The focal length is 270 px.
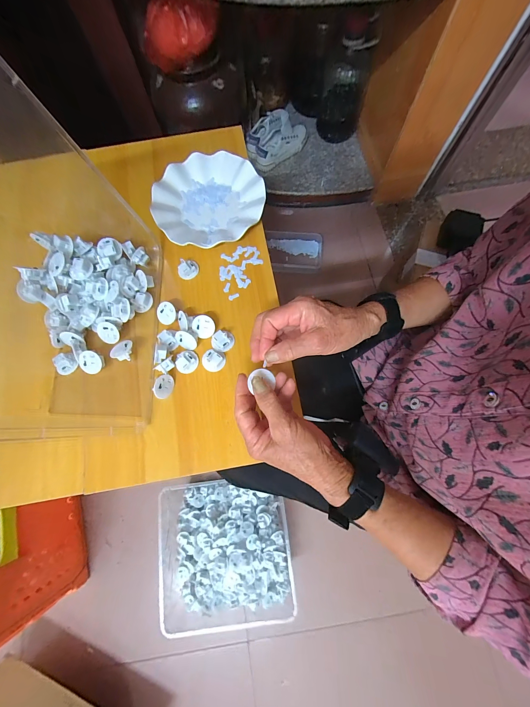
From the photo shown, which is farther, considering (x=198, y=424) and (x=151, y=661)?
(x=151, y=661)

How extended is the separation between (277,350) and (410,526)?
21.8 cm

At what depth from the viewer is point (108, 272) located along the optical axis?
0.394 meters

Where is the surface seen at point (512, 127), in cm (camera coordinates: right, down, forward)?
(98.5, -89.9, 106.9)

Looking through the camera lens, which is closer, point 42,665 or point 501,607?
point 501,607

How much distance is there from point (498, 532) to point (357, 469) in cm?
11.7

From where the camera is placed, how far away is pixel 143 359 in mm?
396

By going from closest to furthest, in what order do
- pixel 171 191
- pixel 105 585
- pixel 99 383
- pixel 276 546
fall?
pixel 99 383
pixel 171 191
pixel 276 546
pixel 105 585

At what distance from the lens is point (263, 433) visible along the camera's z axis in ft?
0.973

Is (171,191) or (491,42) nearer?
(171,191)

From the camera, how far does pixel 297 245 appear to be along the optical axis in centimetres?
102.3

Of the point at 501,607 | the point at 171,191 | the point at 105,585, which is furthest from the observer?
the point at 105,585

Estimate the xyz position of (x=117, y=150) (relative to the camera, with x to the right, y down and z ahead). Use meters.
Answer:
(-0.273, -0.375, 0.498)

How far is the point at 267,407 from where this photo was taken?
0.289 meters

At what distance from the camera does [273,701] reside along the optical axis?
0.844 metres

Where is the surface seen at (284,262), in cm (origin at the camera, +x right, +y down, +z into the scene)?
(7.0, -33.3, 98.4)

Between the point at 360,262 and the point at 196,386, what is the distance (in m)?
0.856

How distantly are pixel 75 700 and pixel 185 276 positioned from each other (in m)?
0.997

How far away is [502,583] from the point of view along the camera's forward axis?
24.2cm

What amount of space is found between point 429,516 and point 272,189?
1117 millimetres

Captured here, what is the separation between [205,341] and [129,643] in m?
0.887

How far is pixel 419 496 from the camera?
336mm

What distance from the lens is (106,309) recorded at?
1.276ft
